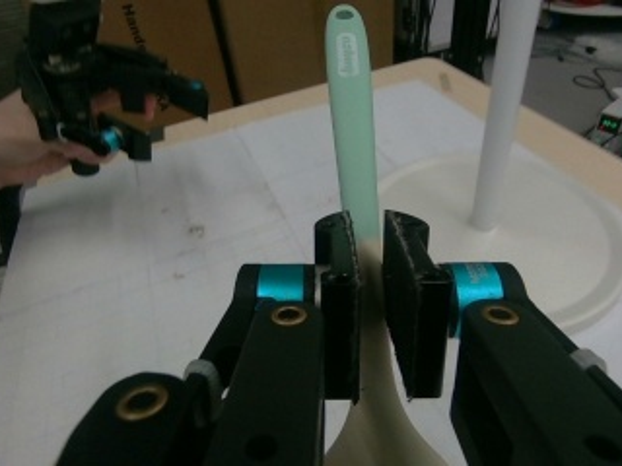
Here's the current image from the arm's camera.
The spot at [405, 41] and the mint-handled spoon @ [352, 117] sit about 221 centimetres from each other.
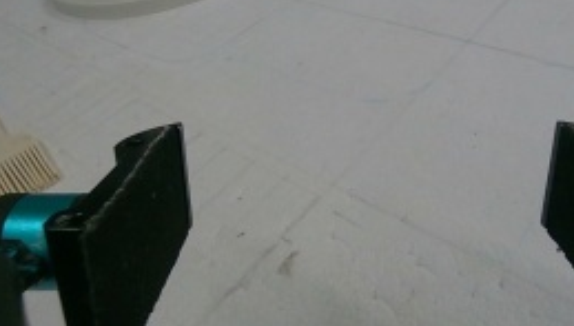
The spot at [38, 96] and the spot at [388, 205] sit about 23 centimetres from each other.
